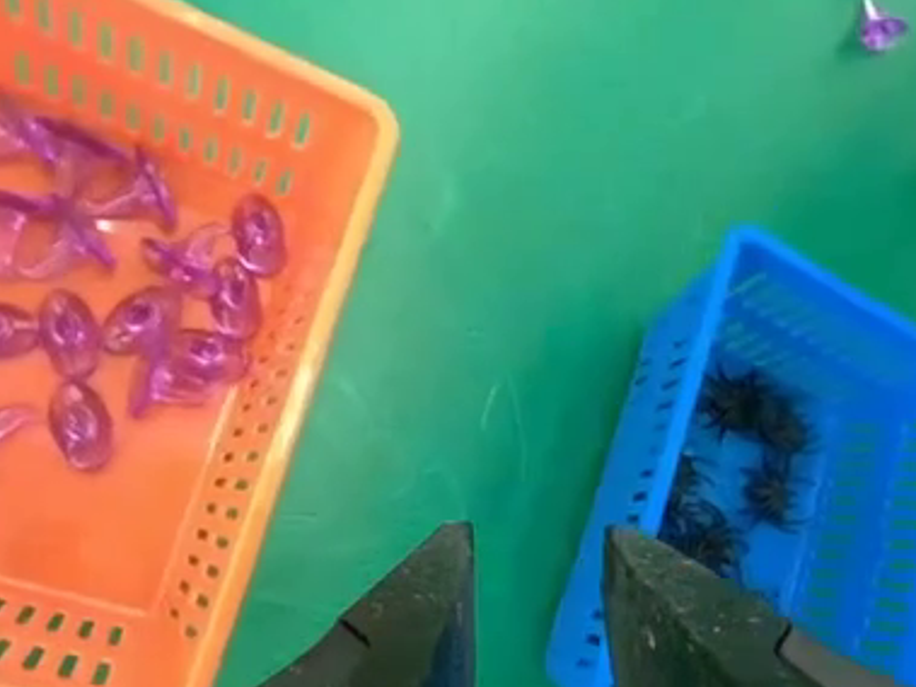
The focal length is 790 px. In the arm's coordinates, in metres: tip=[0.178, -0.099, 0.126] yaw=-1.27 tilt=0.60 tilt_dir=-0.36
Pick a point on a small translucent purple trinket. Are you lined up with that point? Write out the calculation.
Small translucent purple trinket: pixel (80, 414)
Where the gripper would land, going straight down: (331, 534)
Gap right in the image ~ -0.069 m
Gap up in the image ~ 0.032 m
Image right, in the arm's axes = (cos(yaw), sin(yaw)) = (cos(-1.27), sin(-1.27)) = (0.296, -0.955)
Image up, in the arm's axes = (-sin(yaw), cos(yaw)) = (0.955, 0.296)
Move = gap right * image right + gap up * image up = -0.069 * (0.296, -0.955) + 0.032 * (0.955, 0.296) = (0.010, 0.075) m
Goal = tip + move = (0.178, -0.099) + (0.010, 0.075) = (0.188, -0.024) m
Distance to move = sqrt(0.010**2 + 0.075**2) = 0.076 m
Lined up (within 0.02 m)? 0.076 >= 0.02, so no
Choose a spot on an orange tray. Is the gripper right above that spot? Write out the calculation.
Orange tray: pixel (32, 593)
Where the gripper would land, going straight down: (331, 534)
Gap right in the image ~ -0.078 m
Gap up in the image ~ -0.015 m
Image right, in the arm's axes = (cos(yaw), sin(yaw)) = (cos(-1.27), sin(-1.27)) = (0.296, -0.955)
Image up, in the arm's axes = (-sin(yaw), cos(yaw)) = (0.955, 0.296)
Move = gap right * image right + gap up * image up = -0.078 * (0.296, -0.955) + (-0.015) * (0.955, 0.296) = (-0.037, 0.070) m
Goal = tip + move = (0.178, -0.099) + (-0.037, 0.070) = (0.141, -0.029) m
Distance to move = sqrt((-0.037)**2 + 0.070**2) = 0.079 m
Lined up (within 0.02 m)? 0.079 >= 0.02, so no
